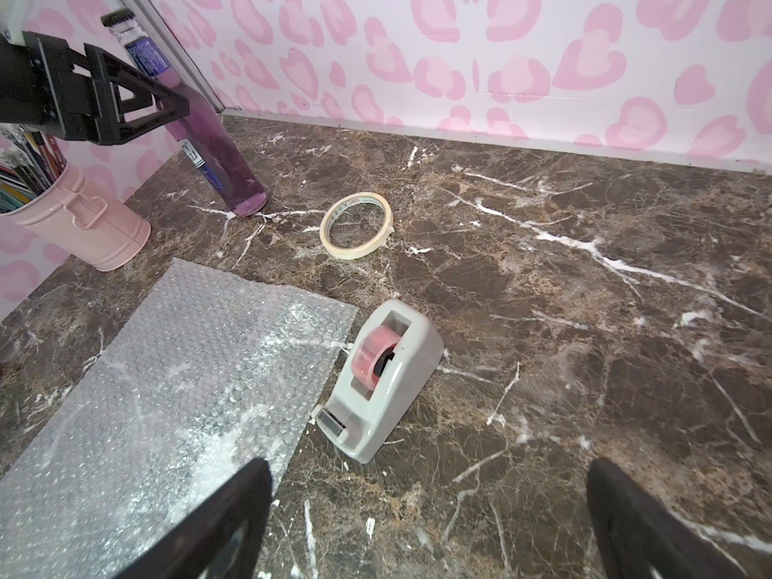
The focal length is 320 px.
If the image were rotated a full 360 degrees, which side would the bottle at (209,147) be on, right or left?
Left
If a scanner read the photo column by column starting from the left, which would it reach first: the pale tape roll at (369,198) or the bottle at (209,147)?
The bottle
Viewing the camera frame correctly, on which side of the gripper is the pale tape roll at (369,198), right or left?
Left
